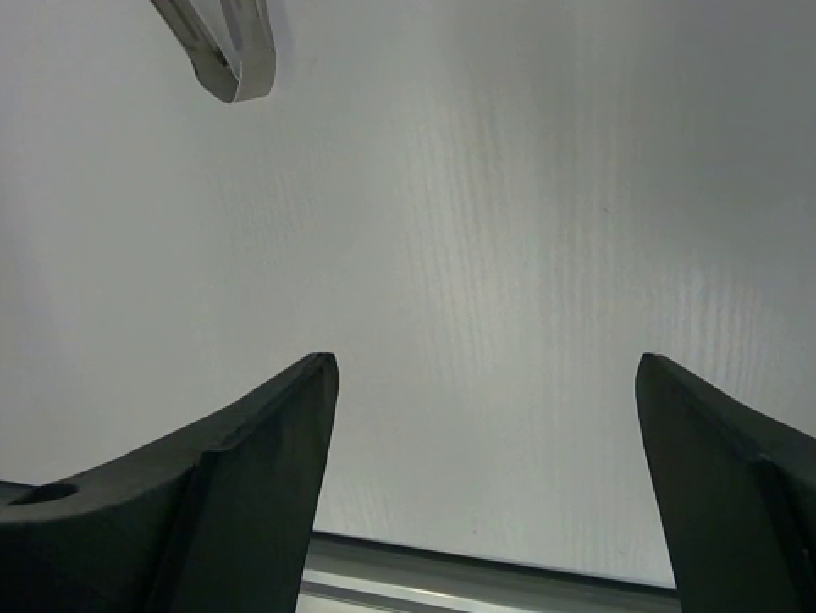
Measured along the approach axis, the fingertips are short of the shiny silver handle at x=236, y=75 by 152mm.
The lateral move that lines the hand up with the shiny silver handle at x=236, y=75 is 100mm left.
